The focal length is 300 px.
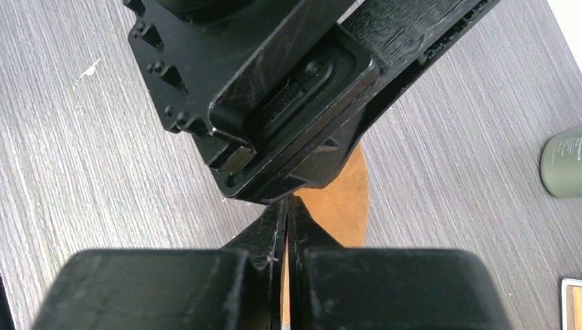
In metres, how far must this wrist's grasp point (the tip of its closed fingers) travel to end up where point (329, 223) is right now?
0.03

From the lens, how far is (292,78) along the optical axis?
7.6 centimetres

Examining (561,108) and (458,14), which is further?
(561,108)

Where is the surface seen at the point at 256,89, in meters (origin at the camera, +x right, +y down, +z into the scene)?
(-0.008, -0.017, 0.068)

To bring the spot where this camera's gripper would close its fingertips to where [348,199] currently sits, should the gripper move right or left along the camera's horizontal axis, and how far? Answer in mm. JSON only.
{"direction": "right", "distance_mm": 33}

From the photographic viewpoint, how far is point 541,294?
1.115 ft

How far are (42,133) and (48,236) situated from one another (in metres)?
0.09

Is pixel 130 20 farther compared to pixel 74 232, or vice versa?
pixel 130 20

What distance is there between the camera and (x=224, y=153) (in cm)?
6.9

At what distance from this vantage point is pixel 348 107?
0.08 metres

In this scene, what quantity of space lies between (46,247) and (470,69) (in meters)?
0.48

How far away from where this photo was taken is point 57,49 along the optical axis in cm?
26.2

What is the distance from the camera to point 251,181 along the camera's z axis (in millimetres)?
79

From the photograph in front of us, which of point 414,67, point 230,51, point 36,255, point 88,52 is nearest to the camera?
point 230,51

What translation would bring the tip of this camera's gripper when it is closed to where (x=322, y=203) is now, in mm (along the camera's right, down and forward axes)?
(19, 4, 12)

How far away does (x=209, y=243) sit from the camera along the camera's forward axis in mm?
264

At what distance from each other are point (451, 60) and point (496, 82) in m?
0.07

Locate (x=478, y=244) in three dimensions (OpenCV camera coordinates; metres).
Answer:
(0.210, 0.088, 0.332)

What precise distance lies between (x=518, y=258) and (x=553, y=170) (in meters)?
0.11

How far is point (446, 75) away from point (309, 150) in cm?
35.1

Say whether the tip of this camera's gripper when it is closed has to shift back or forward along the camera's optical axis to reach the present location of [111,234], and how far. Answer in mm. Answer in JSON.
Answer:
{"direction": "forward", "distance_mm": 98}

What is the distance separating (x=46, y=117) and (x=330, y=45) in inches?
11.13

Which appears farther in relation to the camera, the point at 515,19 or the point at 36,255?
the point at 515,19

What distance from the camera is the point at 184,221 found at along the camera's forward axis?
26.3 centimetres

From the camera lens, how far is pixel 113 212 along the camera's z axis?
0.821ft

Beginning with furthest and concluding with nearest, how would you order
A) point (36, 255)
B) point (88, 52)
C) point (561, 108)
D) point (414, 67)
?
point (561, 108) > point (88, 52) > point (36, 255) > point (414, 67)

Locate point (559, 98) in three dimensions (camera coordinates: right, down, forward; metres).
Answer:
(0.364, -0.092, 0.402)
